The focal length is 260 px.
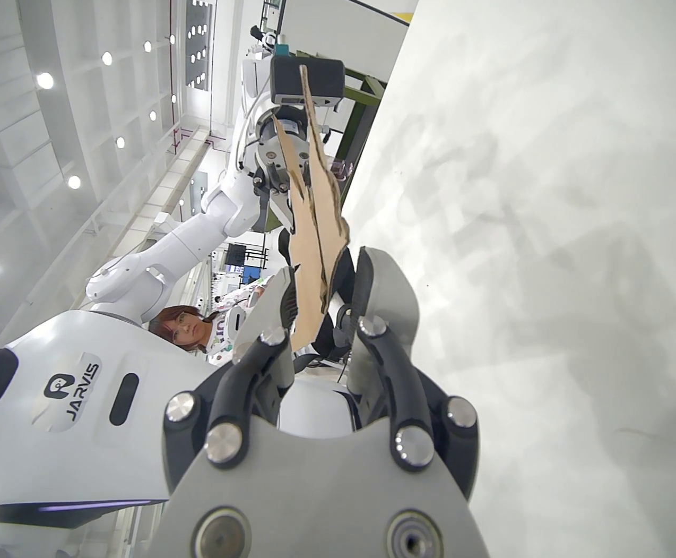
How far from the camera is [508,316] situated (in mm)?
249

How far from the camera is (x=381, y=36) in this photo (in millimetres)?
1197

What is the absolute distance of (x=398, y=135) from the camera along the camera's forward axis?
1.526 ft

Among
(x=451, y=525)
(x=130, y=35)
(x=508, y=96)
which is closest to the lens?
(x=451, y=525)

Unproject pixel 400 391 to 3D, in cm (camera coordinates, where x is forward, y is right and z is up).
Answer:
(7.1, 1.7, -3.1)

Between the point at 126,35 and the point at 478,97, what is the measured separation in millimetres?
6979

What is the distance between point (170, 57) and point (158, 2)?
3.424ft

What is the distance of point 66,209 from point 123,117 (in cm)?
220.9

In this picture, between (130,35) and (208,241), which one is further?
(130,35)

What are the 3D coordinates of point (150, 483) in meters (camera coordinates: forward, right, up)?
(0.325, -0.261, -0.286)

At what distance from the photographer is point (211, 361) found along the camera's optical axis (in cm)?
104.6

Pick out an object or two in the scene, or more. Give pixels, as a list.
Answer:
- cardboard (313, 237)

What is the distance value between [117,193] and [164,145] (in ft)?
5.921

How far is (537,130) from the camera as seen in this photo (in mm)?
225

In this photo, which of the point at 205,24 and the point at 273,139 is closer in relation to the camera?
the point at 273,139

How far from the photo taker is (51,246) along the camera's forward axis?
3.645 m

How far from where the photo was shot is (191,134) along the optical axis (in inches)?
240.79

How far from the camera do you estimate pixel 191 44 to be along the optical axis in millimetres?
5014
